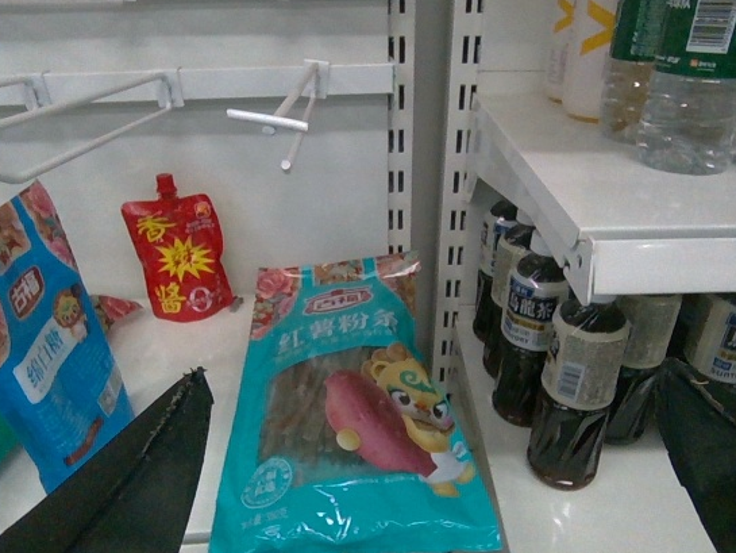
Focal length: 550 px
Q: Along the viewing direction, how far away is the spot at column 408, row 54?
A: 57.8 cm
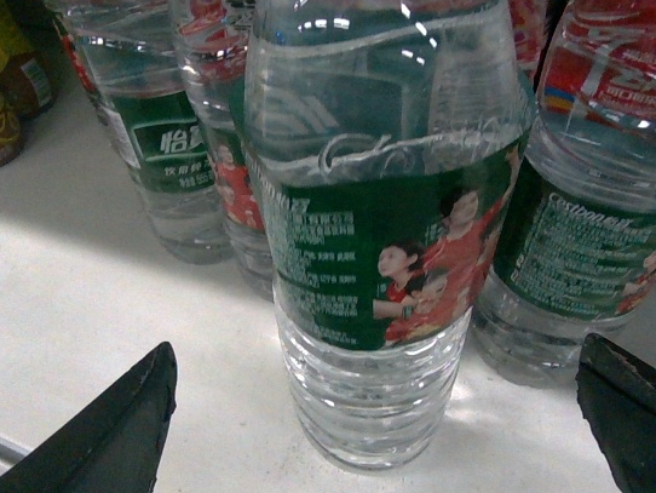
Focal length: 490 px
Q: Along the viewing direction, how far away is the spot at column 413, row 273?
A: 10.1 cm
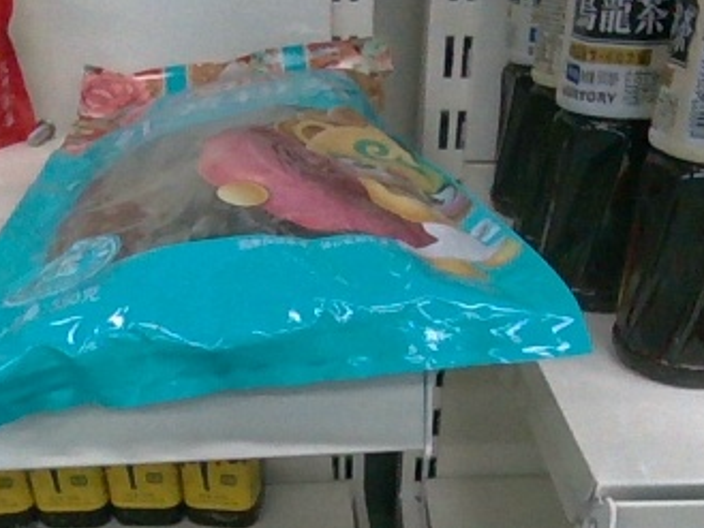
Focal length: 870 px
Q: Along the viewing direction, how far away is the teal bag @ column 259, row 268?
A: 27.2 cm
